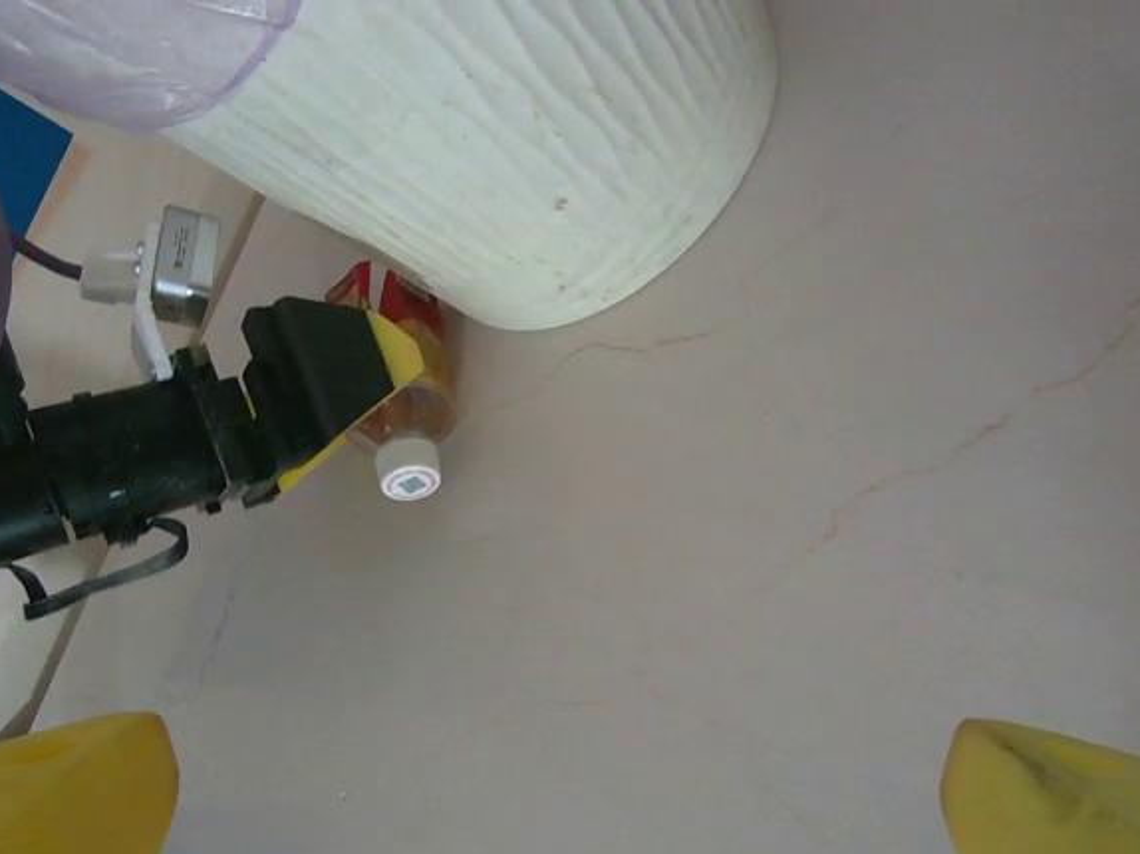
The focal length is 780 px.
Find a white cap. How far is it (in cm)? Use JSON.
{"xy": [408, 465], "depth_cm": 36.9}
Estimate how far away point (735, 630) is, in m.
0.29
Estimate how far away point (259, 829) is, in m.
0.41
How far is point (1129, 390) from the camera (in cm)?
23.8
